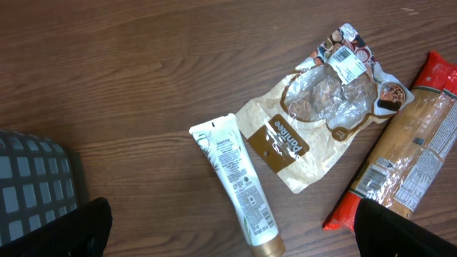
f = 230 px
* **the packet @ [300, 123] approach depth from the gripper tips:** 23.4 cm
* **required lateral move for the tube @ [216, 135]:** left
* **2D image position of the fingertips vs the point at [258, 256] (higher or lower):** higher
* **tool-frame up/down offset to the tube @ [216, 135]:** 8.8 cm down
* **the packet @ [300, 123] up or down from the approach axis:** down
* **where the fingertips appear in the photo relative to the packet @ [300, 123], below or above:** below
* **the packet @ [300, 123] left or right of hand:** right
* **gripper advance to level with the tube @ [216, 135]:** 23.5 cm
